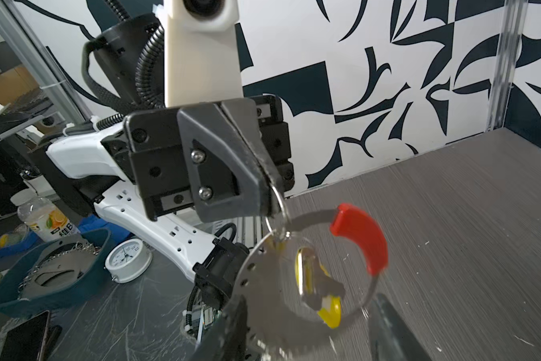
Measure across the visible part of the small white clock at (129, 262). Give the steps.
Actual span ≈ 9.0 cm
Endpoints: (118, 244), (138, 275)
Apparent span = √((138 - 118)² + (275 - 244)²) = 37 px
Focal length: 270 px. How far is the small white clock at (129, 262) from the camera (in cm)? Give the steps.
Depth = focal length × actual span / apparent span = 270 × 9.0 / 37 = 65.7 cm
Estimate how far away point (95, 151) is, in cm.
36.6
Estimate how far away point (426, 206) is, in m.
0.603
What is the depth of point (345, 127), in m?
0.742
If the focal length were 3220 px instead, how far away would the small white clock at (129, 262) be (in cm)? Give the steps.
Depth = focal length × actual span / apparent span = 3220 × 9.0 / 37 = 783.2 cm
